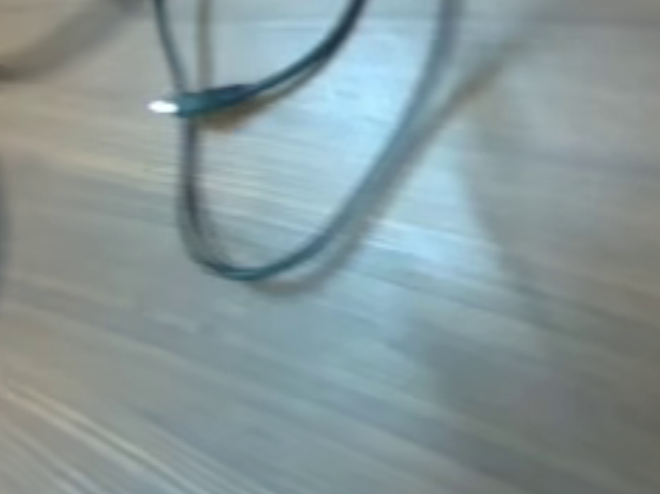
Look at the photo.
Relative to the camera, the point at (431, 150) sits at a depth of 416 mm.
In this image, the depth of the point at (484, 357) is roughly 387 mm.
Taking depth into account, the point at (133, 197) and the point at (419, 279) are 198 mm apart.
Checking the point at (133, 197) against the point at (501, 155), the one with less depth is the point at (501, 155).
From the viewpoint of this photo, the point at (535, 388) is 372 mm away.
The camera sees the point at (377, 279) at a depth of 423 mm.
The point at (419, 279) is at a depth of 410 mm.
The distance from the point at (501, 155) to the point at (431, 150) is 35 mm.
